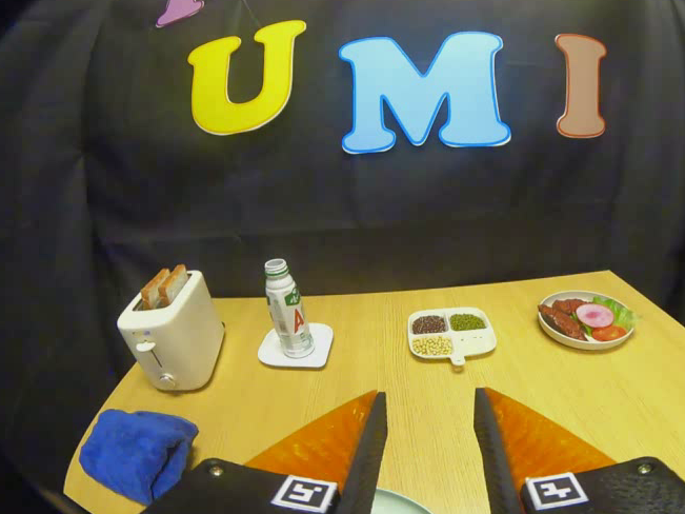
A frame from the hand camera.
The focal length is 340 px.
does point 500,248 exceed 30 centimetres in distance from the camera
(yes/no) Yes.
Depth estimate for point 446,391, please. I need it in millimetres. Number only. 468
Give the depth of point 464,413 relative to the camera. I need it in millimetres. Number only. 415
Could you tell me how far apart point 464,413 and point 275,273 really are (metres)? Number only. 0.379
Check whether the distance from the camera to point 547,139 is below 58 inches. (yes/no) Yes.
